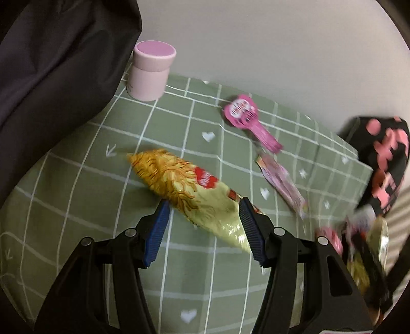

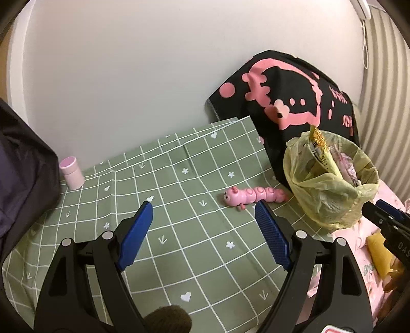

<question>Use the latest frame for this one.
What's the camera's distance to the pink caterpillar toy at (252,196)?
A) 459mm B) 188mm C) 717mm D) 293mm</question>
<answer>D</answer>
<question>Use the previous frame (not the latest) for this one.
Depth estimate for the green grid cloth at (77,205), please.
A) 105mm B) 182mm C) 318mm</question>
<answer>A</answer>
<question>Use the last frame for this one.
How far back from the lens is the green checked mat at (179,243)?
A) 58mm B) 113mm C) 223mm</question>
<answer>C</answer>
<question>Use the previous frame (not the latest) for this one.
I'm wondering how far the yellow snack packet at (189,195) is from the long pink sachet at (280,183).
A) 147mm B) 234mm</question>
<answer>A</answer>
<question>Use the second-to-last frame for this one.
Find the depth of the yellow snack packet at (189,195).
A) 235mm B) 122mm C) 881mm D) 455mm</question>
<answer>B</answer>
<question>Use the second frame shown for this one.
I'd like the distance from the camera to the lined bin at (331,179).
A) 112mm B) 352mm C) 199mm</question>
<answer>C</answer>
